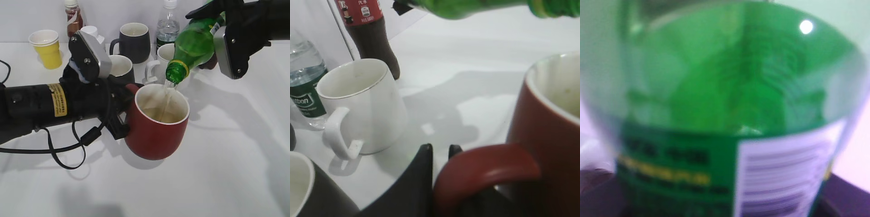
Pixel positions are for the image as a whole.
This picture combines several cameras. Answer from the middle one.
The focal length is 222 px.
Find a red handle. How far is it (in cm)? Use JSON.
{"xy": [485, 169], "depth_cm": 6.7}
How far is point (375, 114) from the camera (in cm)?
24.7
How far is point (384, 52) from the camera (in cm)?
36.6
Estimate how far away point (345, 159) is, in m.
0.230
